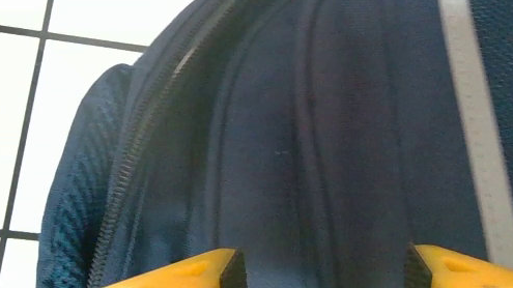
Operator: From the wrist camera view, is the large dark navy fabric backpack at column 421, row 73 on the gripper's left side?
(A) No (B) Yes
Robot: (A) No
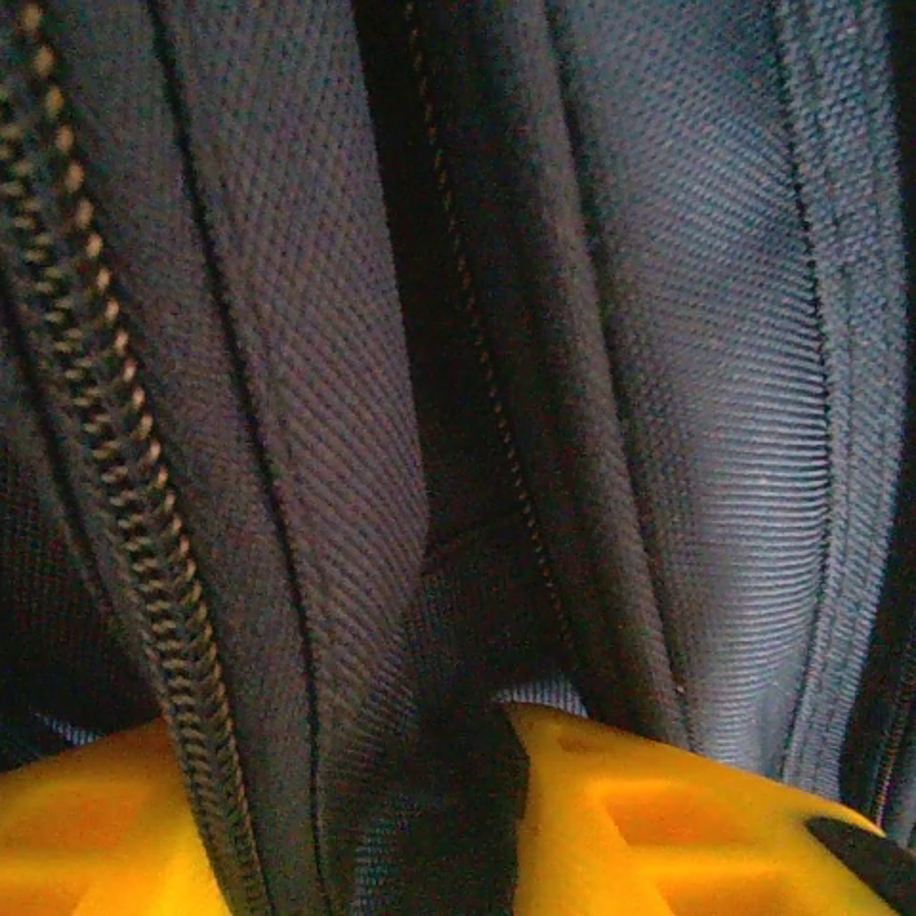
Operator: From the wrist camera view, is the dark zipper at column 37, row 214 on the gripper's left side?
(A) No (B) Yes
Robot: (B) Yes
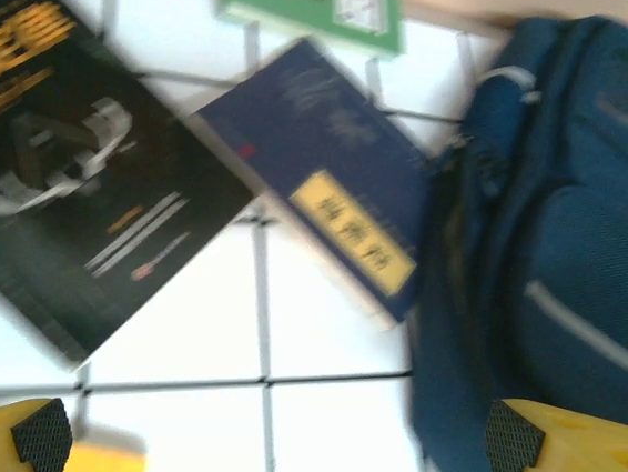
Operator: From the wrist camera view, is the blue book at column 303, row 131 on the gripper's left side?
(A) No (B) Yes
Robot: (A) No
